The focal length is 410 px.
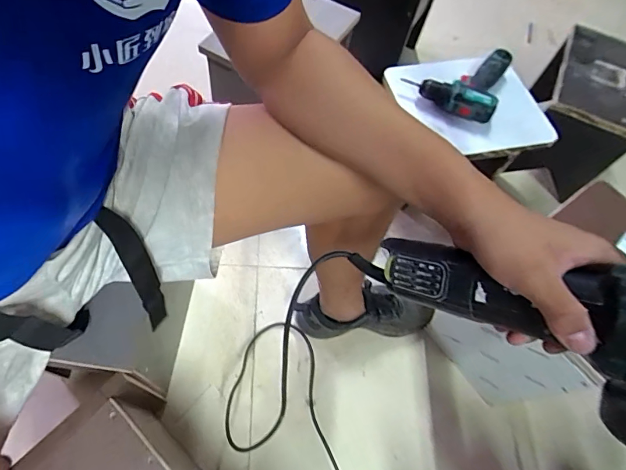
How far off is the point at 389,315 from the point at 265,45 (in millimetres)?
603

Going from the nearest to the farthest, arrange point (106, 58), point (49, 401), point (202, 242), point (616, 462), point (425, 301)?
point (106, 58)
point (425, 301)
point (202, 242)
point (49, 401)
point (616, 462)

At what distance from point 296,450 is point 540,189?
861mm

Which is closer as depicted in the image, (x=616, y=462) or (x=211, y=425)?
(x=211, y=425)

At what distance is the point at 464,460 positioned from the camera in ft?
2.731

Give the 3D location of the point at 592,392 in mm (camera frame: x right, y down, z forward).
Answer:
(394, 223, 620)

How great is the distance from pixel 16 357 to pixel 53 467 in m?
0.142

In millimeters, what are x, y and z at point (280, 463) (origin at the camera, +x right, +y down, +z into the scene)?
(-61, 426, 769)

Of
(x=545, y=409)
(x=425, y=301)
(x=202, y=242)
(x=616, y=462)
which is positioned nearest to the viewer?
(x=425, y=301)

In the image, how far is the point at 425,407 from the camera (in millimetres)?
870

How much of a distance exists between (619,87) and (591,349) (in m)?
0.838

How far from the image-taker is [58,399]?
0.767m

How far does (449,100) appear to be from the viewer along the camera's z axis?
86.0cm

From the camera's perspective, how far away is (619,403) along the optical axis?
0.882ft

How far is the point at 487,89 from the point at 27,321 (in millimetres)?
903

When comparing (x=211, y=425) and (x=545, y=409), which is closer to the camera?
(x=211, y=425)

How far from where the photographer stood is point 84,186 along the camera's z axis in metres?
0.329

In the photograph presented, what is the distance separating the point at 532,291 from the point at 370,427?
0.639 metres

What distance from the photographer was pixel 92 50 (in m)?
0.230

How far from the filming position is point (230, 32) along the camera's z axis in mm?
391

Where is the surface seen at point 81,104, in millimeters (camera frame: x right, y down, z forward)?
(-148, -83, 253)

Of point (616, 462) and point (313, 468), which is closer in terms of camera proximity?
point (313, 468)

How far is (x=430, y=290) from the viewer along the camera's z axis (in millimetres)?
367
